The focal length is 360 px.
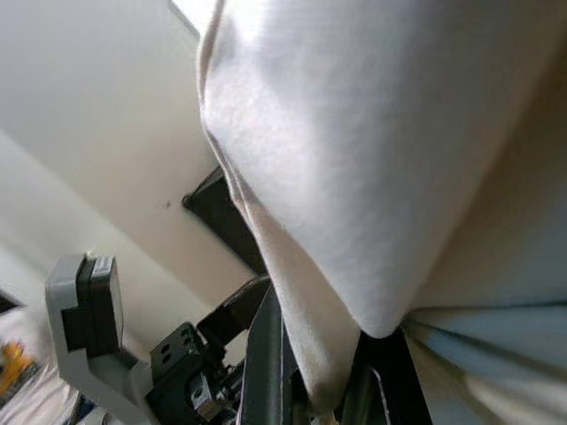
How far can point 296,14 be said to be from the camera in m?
0.060

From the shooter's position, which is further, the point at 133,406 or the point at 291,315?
the point at 133,406

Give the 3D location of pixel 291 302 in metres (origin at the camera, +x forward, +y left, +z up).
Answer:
(0.064, -0.001, -0.017)

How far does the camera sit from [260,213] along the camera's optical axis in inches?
2.54

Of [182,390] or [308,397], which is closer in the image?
[308,397]

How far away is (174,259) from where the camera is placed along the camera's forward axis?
2.665ft

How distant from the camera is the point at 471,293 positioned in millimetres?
68

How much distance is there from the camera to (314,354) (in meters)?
0.065

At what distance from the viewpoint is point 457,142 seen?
5.7 centimetres

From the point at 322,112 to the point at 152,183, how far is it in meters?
0.823

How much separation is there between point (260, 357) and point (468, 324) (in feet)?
0.134

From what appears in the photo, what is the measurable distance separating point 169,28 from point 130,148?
34.6cm

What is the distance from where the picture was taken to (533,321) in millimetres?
64

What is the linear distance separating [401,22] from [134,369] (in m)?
0.176

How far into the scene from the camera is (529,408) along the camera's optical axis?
0.070 meters

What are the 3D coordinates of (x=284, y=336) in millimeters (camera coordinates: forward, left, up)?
(72, 0, -26)

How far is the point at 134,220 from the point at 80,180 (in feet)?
0.475

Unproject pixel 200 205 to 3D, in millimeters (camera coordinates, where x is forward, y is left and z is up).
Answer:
(829, 190, 0)

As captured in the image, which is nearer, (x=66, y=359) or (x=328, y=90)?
(x=328, y=90)

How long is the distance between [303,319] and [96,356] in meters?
0.128

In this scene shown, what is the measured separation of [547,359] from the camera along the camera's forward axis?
0.215 ft
